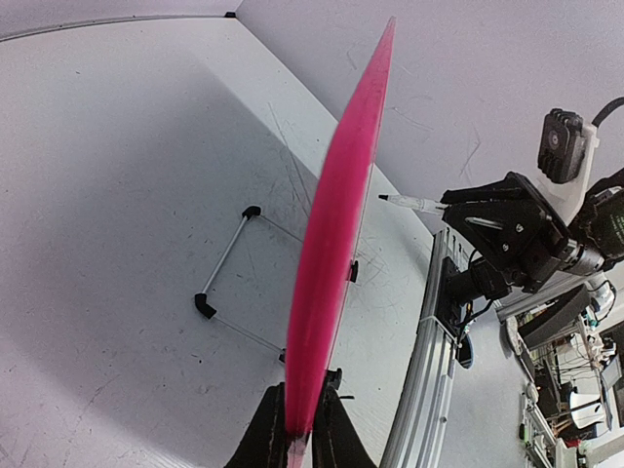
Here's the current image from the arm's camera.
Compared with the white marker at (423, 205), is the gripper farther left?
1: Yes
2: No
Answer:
1
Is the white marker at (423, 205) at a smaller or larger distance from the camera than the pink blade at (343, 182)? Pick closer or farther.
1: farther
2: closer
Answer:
1
